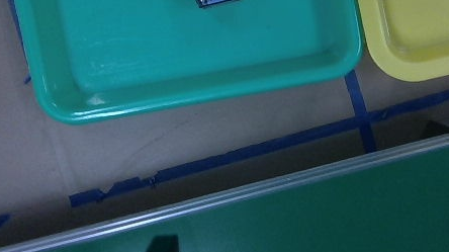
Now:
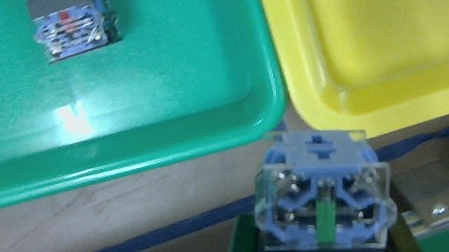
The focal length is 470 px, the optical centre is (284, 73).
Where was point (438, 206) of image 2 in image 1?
out of view
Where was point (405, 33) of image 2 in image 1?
[448, 11]
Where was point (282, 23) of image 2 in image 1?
out of view
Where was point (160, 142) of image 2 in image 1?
[267, 74]
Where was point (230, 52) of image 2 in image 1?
[320, 14]
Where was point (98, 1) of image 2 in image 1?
out of view
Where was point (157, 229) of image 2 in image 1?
[252, 145]
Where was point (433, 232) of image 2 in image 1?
out of view
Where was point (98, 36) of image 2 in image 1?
out of view
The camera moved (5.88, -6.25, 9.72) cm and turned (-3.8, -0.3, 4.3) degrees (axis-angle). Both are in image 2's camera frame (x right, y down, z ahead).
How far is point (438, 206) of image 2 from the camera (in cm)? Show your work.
Same point in image 1: out of view, so can't triangulate
Depth by eye ~ 23.7 cm
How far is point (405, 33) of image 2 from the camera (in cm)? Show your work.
Same point in image 1: (448, 11)
Lens distortion: small
Corrected for the turn = (448, 11) rotated by (3.8, 0.3, -4.3) degrees = (446, -34)
Shift in y = -34 - 33 = -67 px
Pixels from centre = -34 - 73 = -107 px
Depth = (focal length * move down - pixels from centre * move ahead) / shift = (470 * (-6.25) - (-107) * 9.72) / (-67) = (-2937.5 - (-1040.04)) / (-67) = -1897.46 / (-67) = 28.3 cm
